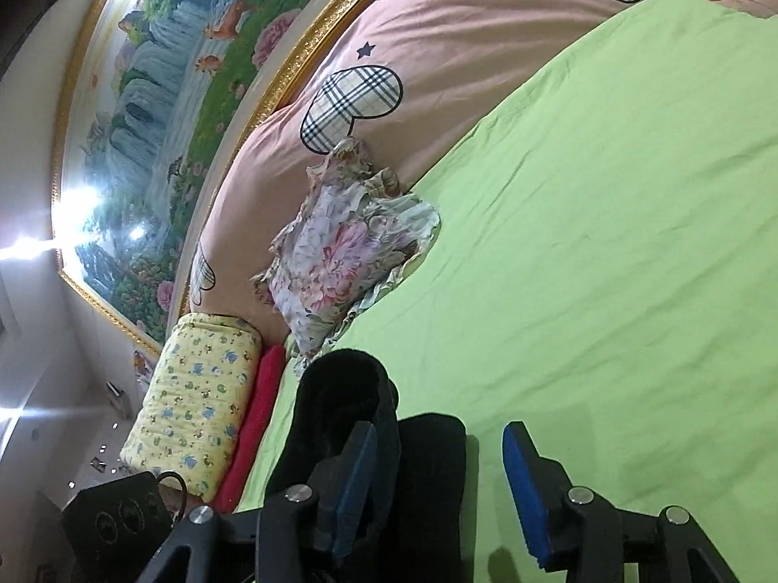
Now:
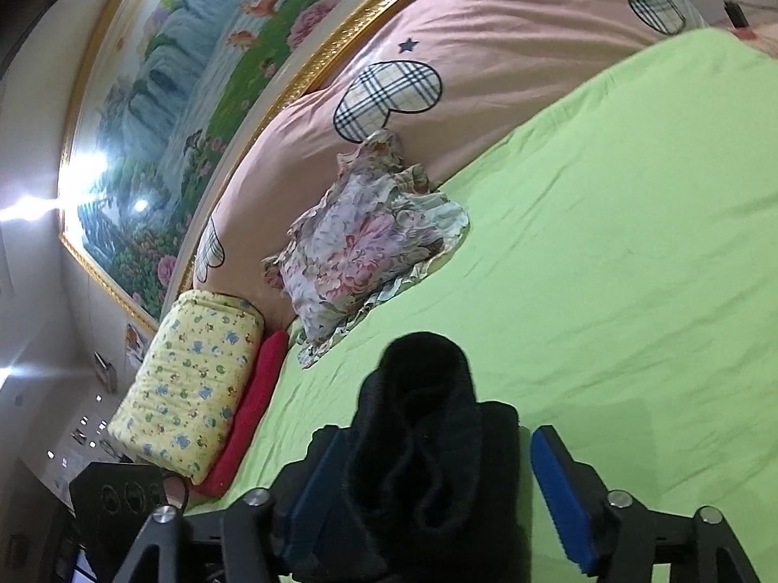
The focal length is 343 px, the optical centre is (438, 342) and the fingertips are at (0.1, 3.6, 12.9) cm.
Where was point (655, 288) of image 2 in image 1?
[611, 273]
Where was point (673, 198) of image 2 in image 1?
[633, 171]
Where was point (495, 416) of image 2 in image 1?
[430, 428]
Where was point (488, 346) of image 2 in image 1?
[450, 350]
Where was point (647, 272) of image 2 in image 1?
[602, 256]
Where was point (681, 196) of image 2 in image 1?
[642, 168]
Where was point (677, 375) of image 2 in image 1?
[628, 374]
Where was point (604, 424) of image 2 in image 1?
[548, 433]
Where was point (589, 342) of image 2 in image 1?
[539, 341]
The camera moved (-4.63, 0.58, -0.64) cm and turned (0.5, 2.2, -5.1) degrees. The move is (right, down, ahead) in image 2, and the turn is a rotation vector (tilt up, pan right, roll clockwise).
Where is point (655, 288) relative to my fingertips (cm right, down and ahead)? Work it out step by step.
Same point in image 1: (611, 273)
Lens distortion: too large to triangulate
Depth by eye ~ 18.8 cm
Right of the camera ~ 14.2 cm
Down from the camera ~ -3.5 cm
From the fingertips = (right, down, depth) - fingertips = (14.2, -3.5, 18.8) - (0.1, 3.6, 12.9) = (14.1, -7.1, 5.9) cm
Would the fingertips close on that exact spot? no
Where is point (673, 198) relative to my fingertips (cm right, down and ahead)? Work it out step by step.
Same point in image 1: (633, 171)
Lens distortion: too large to triangulate
Depth by eye ~ 21.1 cm
Right of the camera ~ 19.2 cm
Down from the camera ~ -11.7 cm
From the fingertips = (right, down, depth) - fingertips = (19.2, -11.7, 21.1) - (0.1, 3.6, 12.9) = (19.1, -15.3, 8.2) cm
Would the fingertips close on that exact spot? no
